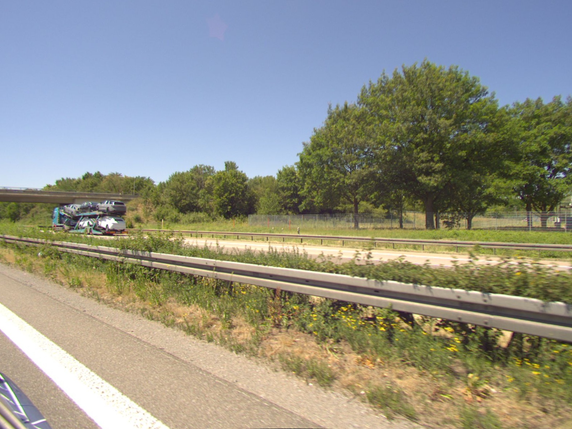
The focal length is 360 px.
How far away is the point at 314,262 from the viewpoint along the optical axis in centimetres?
1416

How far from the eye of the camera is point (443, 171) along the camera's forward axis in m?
33.6

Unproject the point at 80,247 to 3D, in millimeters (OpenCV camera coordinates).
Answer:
(-5696, 887, 10023)

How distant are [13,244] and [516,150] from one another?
4167 cm

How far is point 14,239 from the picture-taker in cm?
1530

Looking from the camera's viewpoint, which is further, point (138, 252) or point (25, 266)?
point (25, 266)

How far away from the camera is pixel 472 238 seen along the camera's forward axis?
79.8ft

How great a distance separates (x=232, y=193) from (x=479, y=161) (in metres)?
51.7

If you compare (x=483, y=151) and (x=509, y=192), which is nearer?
(x=509, y=192)

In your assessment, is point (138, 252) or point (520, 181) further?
point (520, 181)

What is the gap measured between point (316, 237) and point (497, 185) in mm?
16930

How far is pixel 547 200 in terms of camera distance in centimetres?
4284

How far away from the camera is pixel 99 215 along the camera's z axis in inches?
1624

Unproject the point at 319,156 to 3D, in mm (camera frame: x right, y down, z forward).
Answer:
(3960, -6750, 42382)

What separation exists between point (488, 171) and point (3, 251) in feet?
122

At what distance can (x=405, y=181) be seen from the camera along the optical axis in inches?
1585

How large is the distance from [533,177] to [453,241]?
19418 mm

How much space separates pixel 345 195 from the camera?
47662 mm

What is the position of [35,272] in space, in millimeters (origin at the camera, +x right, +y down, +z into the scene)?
(-6894, 1569, 9970)

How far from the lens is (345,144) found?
37.8 metres

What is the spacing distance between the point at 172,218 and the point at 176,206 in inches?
220

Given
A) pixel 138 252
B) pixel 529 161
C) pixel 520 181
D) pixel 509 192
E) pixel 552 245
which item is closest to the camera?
pixel 138 252

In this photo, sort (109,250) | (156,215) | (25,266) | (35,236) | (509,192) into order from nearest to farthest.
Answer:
(109,250), (25,266), (35,236), (509,192), (156,215)
